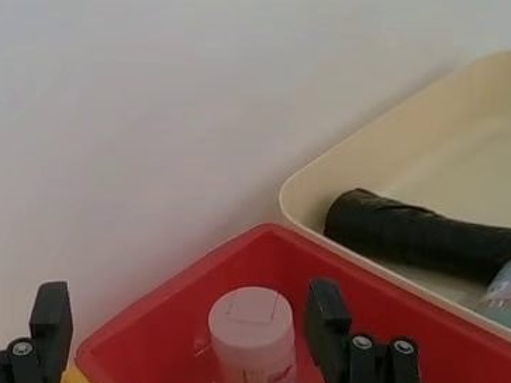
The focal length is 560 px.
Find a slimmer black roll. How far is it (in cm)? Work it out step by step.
Pixel: (387, 230)
Edge pixels: (329, 212), (510, 260)
Apparent span = sqrt((510 - 329)^2 + (260 - 212)^2) = 187 px
Real span: about 13.4 cm
Distance = focal length * real span / apparent span = 560 * 13.4 / 187 = 40.1 cm
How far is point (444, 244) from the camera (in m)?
0.399
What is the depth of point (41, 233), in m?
0.351
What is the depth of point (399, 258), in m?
0.423
